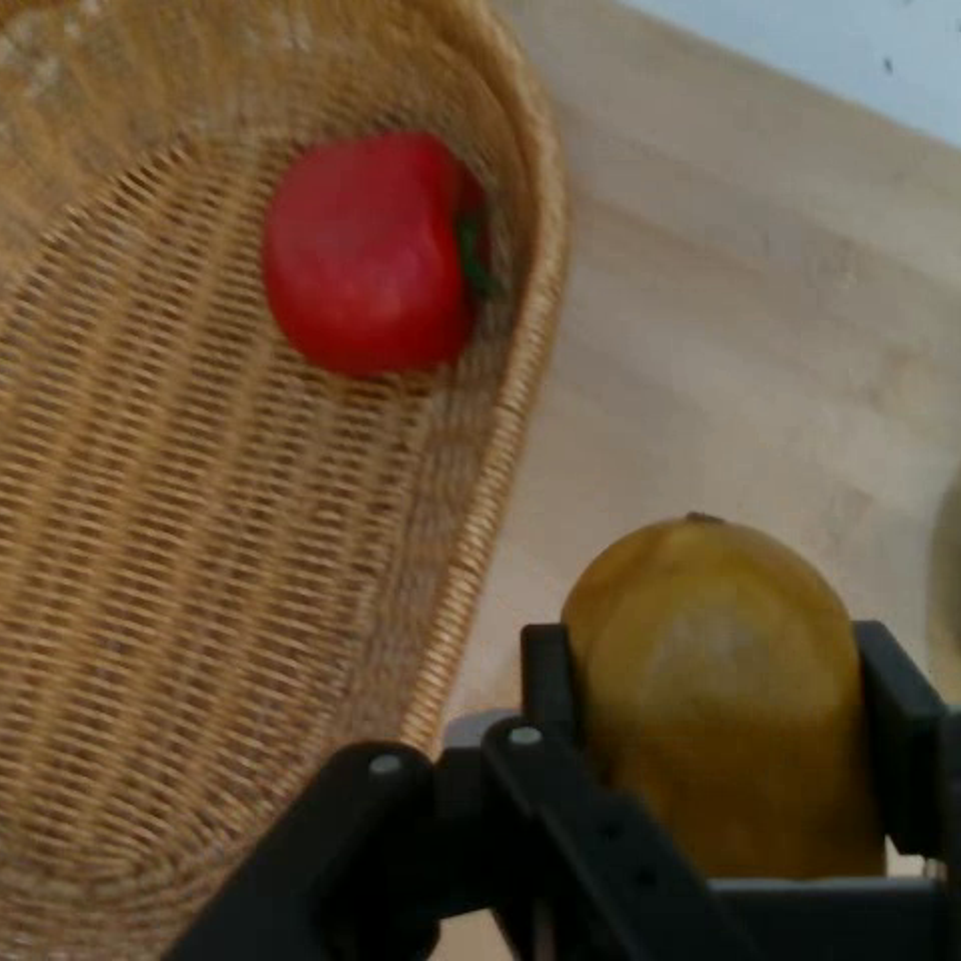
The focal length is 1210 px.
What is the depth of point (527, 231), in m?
0.367
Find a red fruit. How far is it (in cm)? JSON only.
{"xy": [375, 245], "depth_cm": 35.4}
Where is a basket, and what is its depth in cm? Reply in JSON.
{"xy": [157, 561], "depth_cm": 41.1}
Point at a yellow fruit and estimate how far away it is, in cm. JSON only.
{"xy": [709, 639], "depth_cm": 16.0}
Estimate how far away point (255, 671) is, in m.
0.390
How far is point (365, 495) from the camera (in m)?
0.401
